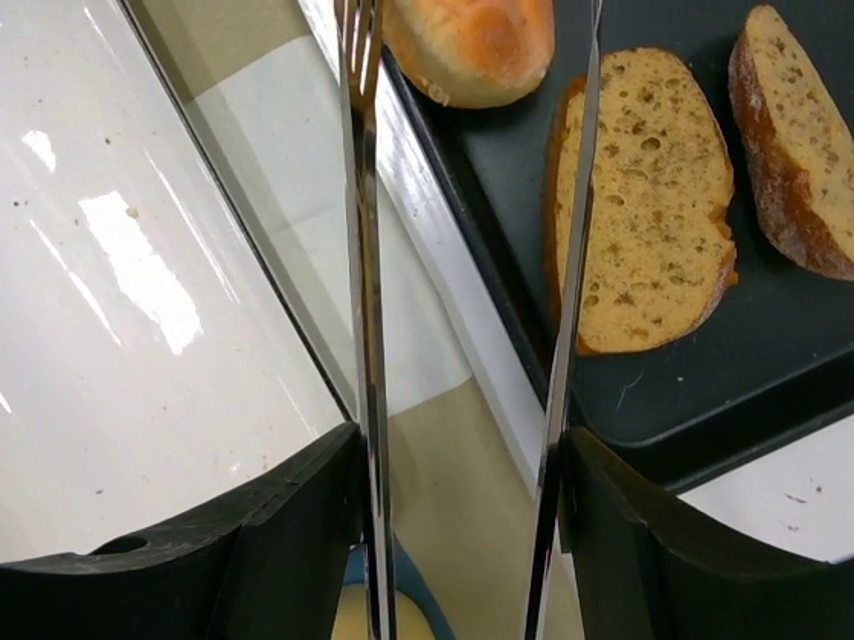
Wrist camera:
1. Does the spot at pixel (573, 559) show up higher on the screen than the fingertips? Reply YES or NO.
NO
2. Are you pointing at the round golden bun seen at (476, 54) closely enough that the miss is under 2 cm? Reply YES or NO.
NO
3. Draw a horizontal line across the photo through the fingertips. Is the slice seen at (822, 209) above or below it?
above
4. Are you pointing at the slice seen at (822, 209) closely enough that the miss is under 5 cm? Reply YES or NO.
NO
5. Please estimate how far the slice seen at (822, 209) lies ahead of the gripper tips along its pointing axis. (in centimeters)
8.4 cm
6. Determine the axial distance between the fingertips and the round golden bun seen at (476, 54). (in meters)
0.107 m
